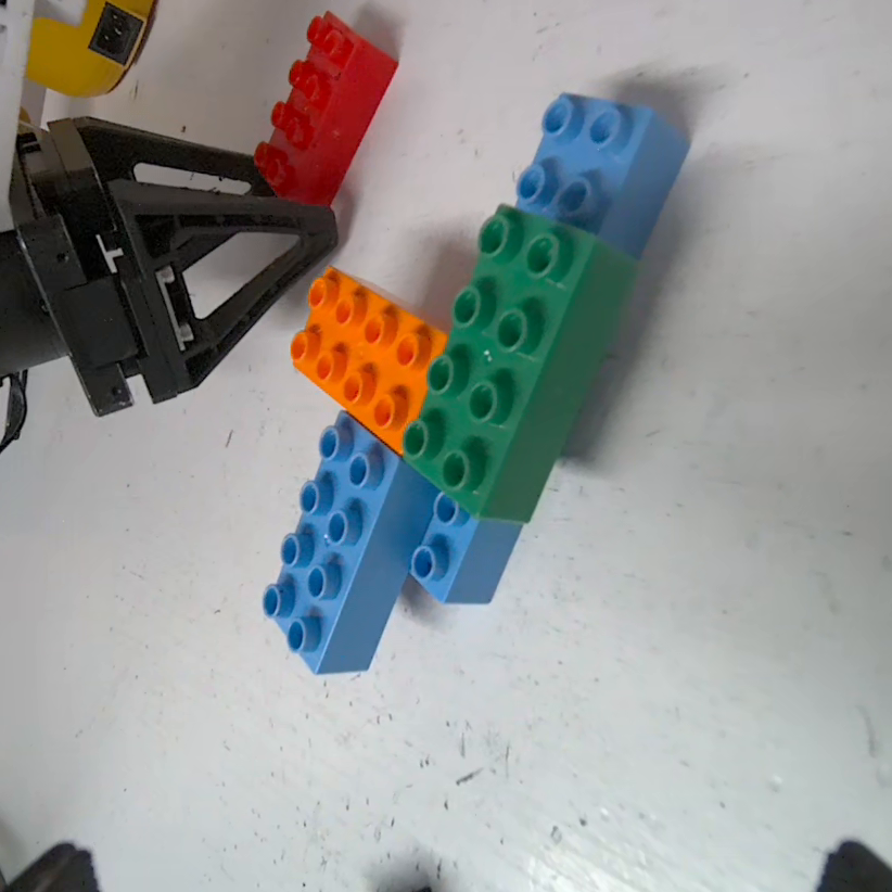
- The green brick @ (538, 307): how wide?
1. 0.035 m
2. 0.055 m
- 1
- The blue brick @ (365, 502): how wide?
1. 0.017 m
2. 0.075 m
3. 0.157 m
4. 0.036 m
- 4
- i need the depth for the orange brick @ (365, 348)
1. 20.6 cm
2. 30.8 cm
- 1
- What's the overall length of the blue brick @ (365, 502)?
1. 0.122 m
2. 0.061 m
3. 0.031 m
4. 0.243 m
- 2
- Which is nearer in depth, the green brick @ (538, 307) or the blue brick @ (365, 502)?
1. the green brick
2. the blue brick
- 1
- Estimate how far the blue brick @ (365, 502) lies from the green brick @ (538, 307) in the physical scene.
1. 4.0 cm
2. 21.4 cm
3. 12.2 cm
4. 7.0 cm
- 4
